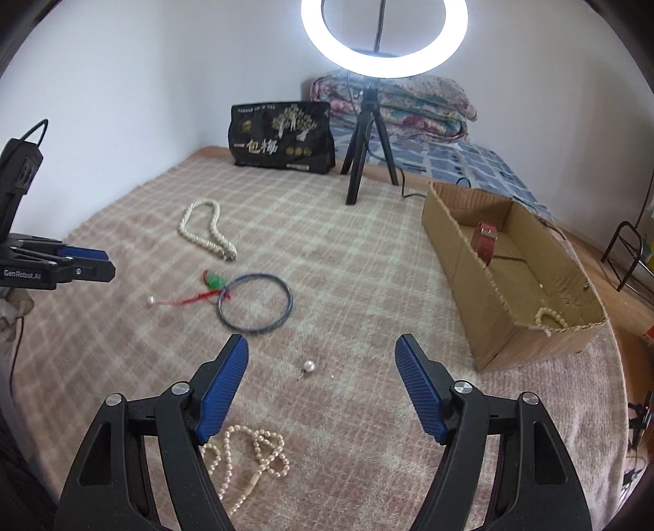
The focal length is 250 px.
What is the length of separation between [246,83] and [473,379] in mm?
948

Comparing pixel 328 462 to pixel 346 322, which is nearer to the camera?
pixel 328 462

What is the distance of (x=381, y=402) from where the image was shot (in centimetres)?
15.7

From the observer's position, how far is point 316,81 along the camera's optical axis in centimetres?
88.9

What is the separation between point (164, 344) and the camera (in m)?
0.18

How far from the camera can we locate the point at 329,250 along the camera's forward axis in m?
0.29

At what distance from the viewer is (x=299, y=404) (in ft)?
0.51

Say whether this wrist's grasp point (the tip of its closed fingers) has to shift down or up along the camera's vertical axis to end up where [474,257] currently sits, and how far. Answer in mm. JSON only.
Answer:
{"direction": "up", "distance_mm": 49}

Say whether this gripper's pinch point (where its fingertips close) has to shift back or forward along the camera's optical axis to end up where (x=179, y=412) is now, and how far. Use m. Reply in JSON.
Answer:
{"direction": "back", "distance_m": 0.071}

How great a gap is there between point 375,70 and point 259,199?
28.1 cm

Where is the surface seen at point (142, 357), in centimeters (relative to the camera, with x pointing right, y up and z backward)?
(-15.7, -7.5, -17.0)

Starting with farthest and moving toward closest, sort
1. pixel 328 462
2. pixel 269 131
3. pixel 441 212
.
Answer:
pixel 269 131
pixel 441 212
pixel 328 462

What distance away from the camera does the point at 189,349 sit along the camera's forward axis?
182 millimetres

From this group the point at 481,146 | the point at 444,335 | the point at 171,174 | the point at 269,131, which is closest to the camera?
the point at 444,335

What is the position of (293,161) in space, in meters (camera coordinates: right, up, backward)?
(-0.058, 0.222, -0.472)

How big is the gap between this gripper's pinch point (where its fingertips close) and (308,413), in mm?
65

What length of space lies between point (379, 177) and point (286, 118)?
22.3 cm

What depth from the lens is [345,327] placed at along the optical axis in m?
0.21

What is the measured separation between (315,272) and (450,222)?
15.2 cm

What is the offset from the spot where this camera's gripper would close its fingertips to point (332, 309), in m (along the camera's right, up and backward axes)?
(0.009, 0.003, -0.092)

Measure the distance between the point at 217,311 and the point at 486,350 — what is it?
9.14 inches

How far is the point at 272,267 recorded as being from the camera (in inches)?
10.27

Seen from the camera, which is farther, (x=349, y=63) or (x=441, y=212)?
(x=349, y=63)

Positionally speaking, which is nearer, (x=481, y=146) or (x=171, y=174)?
(x=171, y=174)

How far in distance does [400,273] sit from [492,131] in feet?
4.99

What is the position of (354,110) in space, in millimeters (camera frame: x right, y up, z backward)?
(144, 716, -950)

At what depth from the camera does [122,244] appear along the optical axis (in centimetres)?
28.8
